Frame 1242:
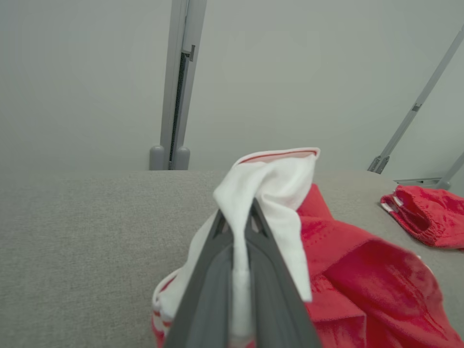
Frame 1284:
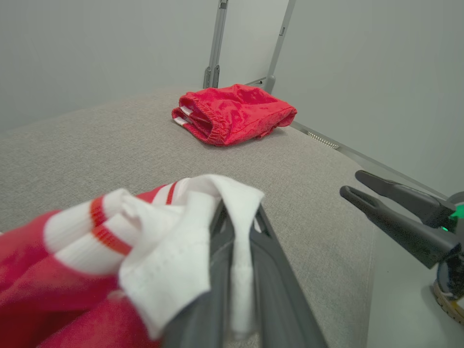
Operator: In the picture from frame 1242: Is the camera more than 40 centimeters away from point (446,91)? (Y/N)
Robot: Y
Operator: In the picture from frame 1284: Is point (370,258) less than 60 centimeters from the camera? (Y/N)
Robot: Y
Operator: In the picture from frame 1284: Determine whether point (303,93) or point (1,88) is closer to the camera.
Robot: point (1,88)
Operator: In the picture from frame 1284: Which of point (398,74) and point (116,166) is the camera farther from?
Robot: point (398,74)
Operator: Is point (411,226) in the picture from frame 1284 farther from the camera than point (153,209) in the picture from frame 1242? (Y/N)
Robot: N
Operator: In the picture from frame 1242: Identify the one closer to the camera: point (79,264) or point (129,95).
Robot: point (79,264)
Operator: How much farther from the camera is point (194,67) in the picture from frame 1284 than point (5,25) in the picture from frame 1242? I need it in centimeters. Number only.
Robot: 61.8
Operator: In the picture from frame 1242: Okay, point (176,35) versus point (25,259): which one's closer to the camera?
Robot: point (25,259)
